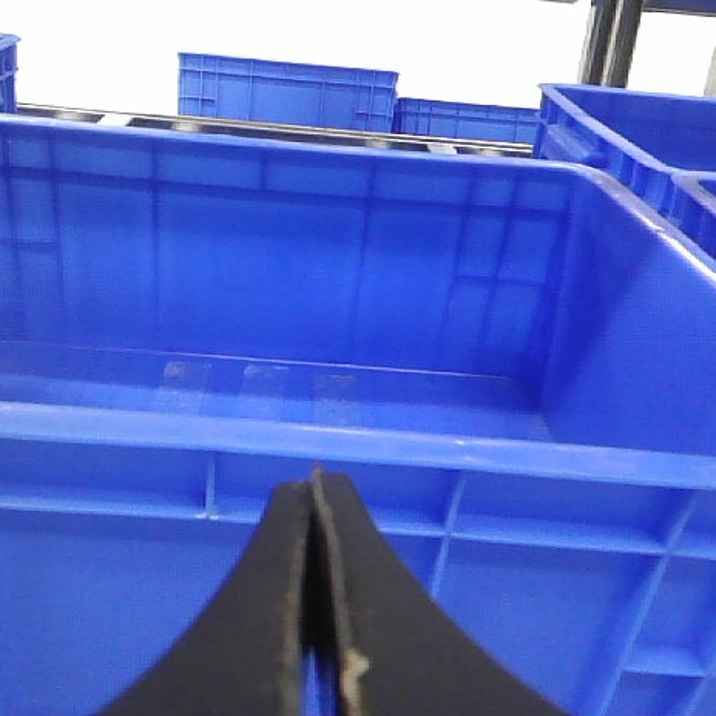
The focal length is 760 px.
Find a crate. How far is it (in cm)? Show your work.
Position in the image: (218, 87)
Endpoints: (180, 83), (394, 102)
Apparent span = √((394 − 180)² + (102 − 83)²) = 215 px
Physical span ≈ 43.4 cm
Depth = focal length × physical span / apparent span = 760 × 43.4 / 215 = 153.4 cm
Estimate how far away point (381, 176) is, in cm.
48.3
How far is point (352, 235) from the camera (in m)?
0.502
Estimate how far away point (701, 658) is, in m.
0.243
